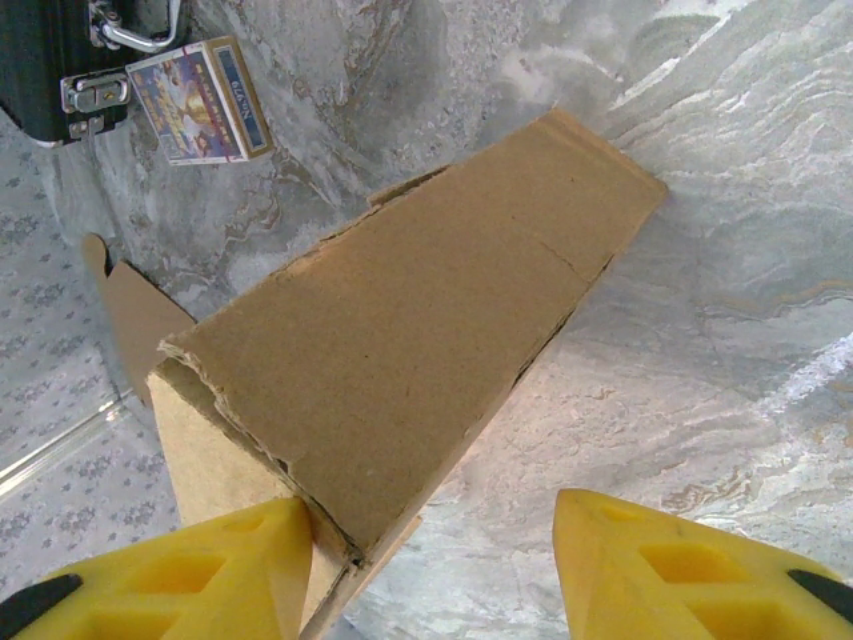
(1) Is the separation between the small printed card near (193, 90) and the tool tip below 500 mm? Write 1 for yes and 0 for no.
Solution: 1
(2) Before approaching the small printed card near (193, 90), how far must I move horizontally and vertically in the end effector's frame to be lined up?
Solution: 126 mm left, 66 mm up
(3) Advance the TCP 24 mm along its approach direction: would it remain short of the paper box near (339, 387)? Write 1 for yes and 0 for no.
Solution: 0
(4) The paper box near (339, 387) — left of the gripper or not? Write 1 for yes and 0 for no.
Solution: 1
